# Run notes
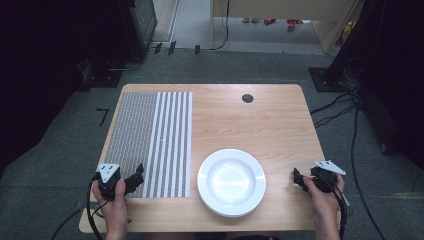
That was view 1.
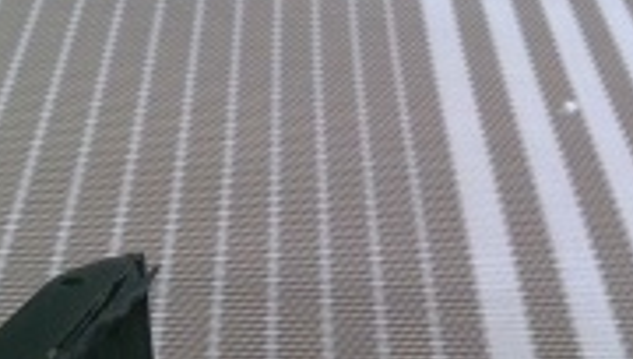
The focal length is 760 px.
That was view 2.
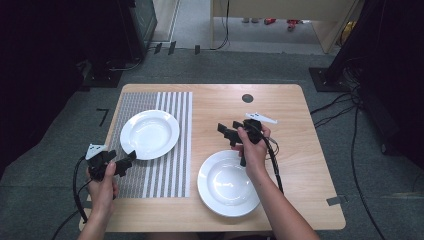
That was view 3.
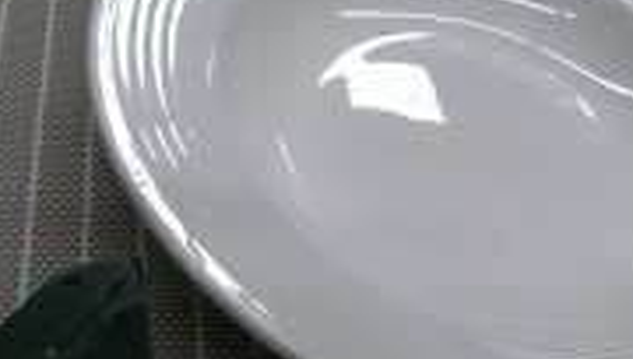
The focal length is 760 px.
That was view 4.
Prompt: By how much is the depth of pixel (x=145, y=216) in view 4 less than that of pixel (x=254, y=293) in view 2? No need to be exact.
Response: 3 centimetres

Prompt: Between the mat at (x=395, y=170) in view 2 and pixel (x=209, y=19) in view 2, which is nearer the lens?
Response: the mat at (x=395, y=170) in view 2

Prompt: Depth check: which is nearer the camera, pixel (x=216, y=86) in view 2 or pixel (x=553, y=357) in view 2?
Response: pixel (x=553, y=357) in view 2

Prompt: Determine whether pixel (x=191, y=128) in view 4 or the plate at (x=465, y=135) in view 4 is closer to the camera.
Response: pixel (x=191, y=128) in view 4

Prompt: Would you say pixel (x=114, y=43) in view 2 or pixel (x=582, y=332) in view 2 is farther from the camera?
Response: pixel (x=114, y=43) in view 2

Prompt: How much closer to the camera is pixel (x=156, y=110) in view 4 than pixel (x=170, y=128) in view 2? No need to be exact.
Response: 5 centimetres

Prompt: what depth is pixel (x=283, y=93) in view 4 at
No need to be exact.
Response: 21 centimetres

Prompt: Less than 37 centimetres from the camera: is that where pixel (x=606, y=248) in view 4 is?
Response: yes

